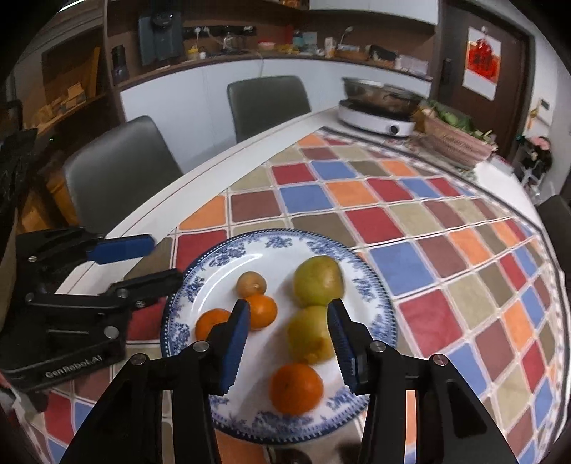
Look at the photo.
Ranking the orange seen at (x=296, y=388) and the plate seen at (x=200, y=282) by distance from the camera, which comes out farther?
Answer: The plate is further.
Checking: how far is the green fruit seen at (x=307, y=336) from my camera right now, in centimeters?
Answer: About 14.4cm.
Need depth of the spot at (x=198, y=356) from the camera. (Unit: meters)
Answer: Its depth is about 0.067m.
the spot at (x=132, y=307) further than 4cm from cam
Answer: yes
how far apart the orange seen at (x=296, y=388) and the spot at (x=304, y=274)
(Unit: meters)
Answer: Roughly 0.091m.
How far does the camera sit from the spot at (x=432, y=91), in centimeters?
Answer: The depth is 111.6cm.
